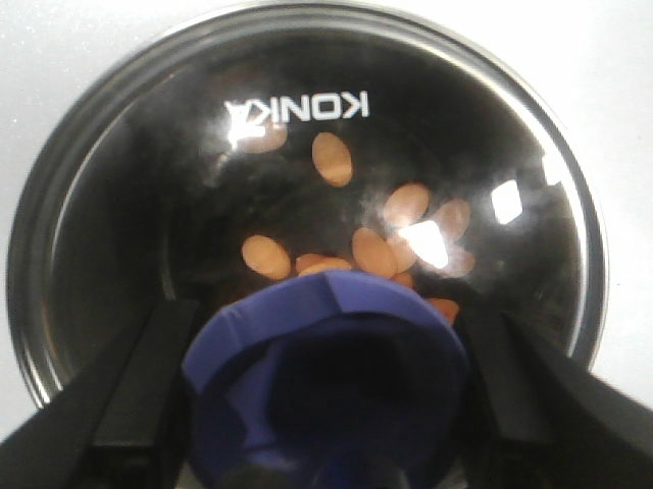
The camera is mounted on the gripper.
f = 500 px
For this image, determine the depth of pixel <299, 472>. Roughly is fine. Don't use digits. four inches
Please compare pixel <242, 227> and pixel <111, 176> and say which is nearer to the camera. pixel <111, 176>
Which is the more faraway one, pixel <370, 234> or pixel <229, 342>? pixel <370, 234>
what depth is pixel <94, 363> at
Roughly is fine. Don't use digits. three inches
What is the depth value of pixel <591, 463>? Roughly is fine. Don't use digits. three inches
